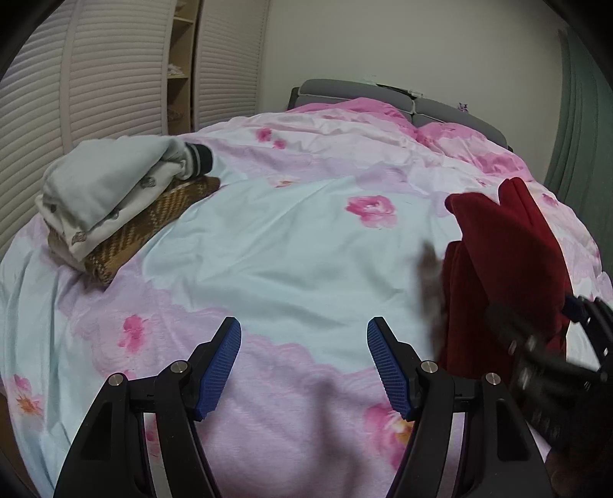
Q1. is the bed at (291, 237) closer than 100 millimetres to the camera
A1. Nope.

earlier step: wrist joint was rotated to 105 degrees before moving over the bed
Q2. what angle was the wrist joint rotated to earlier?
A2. it was rotated to 105 degrees.

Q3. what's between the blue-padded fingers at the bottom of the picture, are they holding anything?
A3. no, they aren't holding anything.

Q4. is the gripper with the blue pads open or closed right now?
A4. it's open, with its two fingers spread apart.

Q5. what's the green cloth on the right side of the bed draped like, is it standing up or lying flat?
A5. it's dark red, not green, and it's standing up

